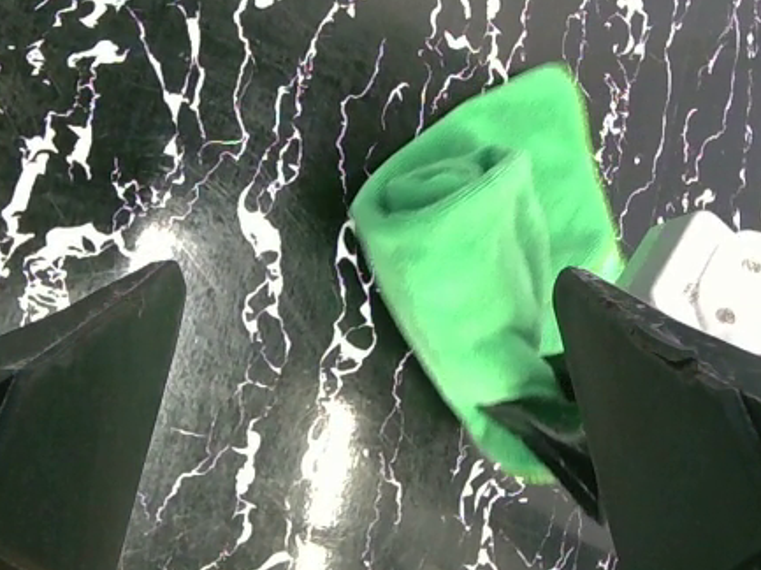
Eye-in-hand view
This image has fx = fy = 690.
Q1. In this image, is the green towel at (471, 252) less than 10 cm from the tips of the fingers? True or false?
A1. false

